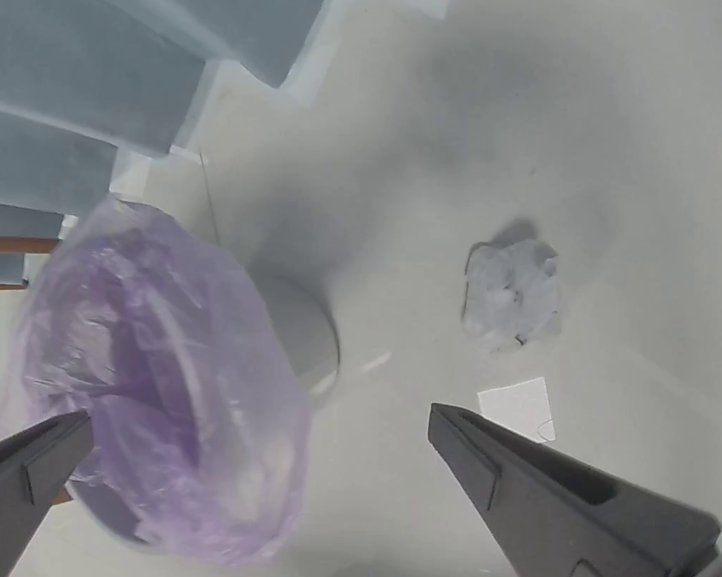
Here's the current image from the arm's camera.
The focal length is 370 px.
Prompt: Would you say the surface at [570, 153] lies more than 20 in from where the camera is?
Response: no

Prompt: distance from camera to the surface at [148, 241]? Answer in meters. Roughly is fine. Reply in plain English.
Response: The surface at [148, 241] has a depth from the camera of 0.18 m.

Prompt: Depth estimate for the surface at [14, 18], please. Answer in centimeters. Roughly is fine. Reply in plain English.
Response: The distance from the camera to the surface at [14, 18] is 17 cm.

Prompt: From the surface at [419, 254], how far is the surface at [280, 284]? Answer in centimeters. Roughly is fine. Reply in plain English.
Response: The straight-line distance between the surface at [419, 254] and the surface at [280, 284] is 16 cm.

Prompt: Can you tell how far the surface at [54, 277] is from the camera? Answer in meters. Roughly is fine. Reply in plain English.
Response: Along the camera's viewing axis, the surface at [54, 277] is 0.20 m out.

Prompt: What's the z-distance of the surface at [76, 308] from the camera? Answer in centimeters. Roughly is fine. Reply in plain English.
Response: The surface at [76, 308] has a depth from the camera of 21 cm.

